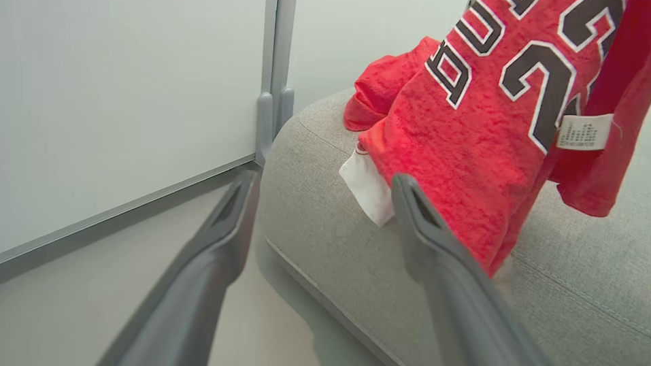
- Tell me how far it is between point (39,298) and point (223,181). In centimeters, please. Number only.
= 42.0
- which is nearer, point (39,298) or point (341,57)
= point (39,298)
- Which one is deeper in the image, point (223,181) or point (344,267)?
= point (223,181)
